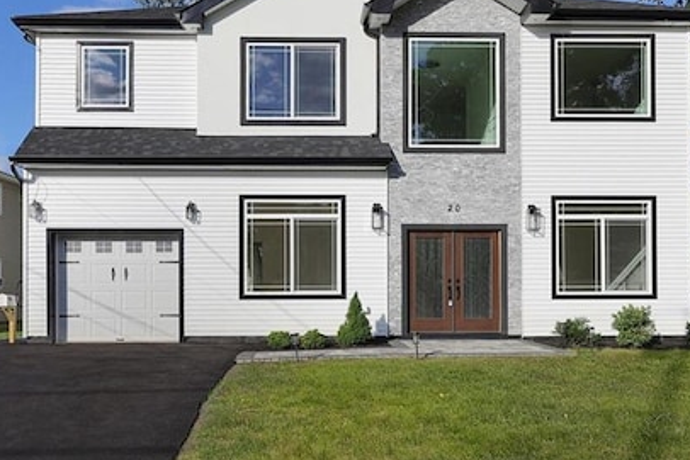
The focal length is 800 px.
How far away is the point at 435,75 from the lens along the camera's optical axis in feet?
48.9

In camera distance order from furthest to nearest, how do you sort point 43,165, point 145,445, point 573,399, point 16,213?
point 16,213 → point 43,165 → point 573,399 → point 145,445

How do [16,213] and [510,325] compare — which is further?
[16,213]

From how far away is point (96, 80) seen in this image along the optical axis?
15.3 meters

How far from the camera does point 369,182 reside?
14.5 metres

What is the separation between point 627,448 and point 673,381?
3.75 meters

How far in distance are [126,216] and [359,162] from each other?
4.30 m

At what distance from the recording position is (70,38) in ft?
49.3

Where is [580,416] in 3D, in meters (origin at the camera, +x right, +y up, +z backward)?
(2.50, -1.98, -8.69)

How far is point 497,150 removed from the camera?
14716 mm

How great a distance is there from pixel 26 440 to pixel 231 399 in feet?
7.89

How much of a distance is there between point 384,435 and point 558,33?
375 inches

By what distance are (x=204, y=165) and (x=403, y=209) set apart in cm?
368

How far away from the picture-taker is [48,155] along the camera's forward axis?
13975mm

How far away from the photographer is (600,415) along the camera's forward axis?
8.75 metres

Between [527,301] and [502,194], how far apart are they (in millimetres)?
1989

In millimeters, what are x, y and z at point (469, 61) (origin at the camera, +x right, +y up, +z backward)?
(2354, 3171, -14948)

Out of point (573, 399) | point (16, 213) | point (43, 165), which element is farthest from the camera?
point (16, 213)

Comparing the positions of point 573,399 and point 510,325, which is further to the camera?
point 510,325

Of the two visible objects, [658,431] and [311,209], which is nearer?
[658,431]

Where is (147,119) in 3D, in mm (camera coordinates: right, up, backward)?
(-3785, 2115, -15237)

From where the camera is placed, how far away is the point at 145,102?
1523cm

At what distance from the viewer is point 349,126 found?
15.0 metres
